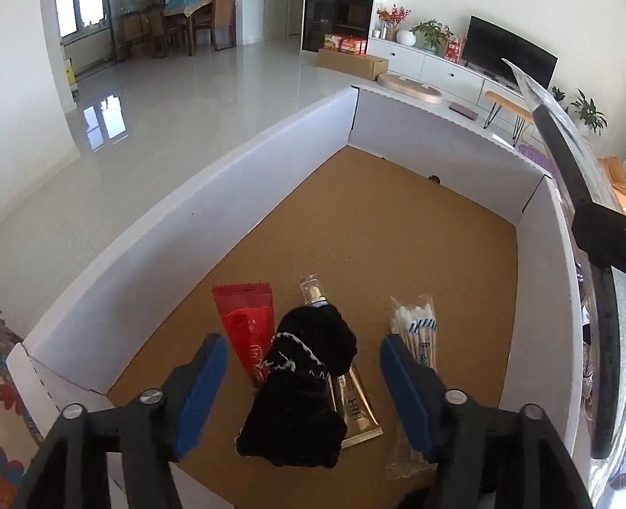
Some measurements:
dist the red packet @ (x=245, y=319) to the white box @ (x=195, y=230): 110 mm.
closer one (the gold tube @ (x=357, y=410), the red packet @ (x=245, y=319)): The red packet.
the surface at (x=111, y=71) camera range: 2793 mm.
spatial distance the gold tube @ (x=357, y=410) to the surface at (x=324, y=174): 286 mm.
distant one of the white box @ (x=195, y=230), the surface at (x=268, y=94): The surface at (x=268, y=94).
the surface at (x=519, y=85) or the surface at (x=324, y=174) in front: The surface at (x=324, y=174).
